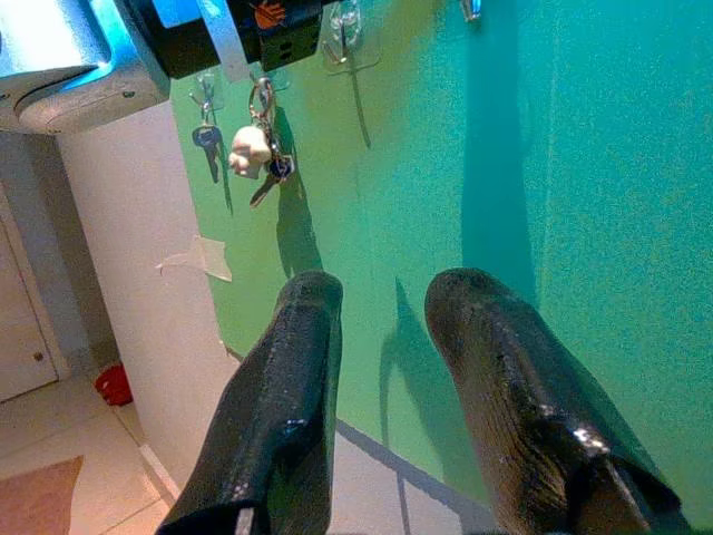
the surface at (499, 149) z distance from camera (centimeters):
20.0
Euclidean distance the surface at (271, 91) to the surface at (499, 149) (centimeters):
18.3
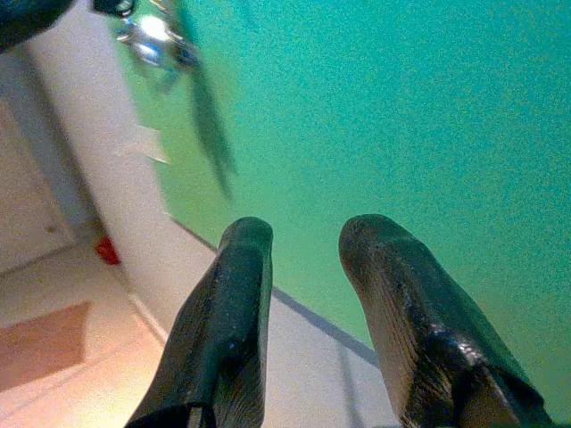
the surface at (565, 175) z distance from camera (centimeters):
12.6
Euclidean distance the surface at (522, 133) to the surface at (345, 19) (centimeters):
9.4
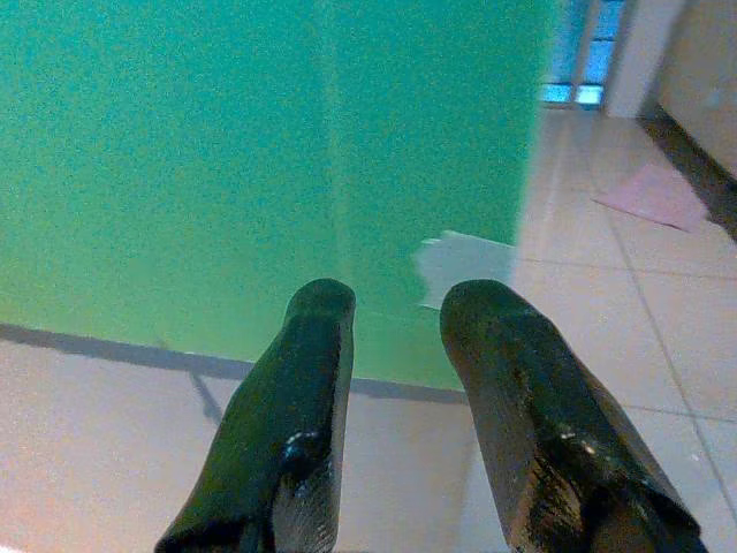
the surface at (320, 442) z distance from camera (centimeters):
5.9
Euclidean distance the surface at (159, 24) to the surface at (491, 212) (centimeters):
13.4
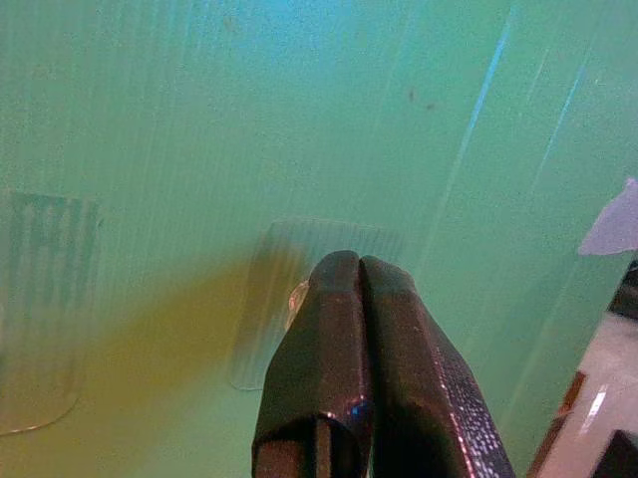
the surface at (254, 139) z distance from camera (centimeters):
10.9
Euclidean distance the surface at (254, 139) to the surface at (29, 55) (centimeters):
5.0
